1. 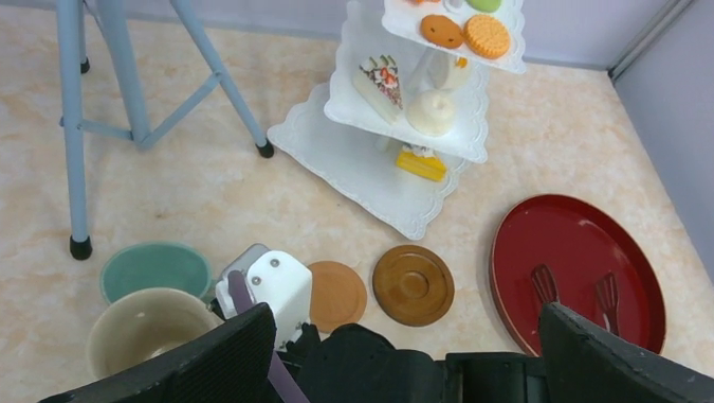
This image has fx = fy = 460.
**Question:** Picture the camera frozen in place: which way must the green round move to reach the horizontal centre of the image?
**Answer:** Right.

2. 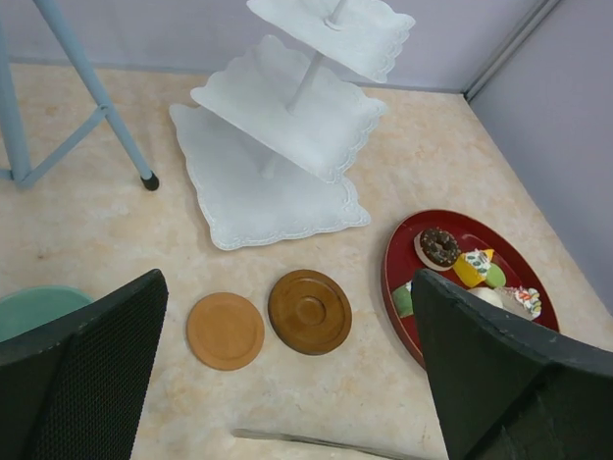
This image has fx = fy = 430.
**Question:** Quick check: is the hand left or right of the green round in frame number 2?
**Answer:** Right.

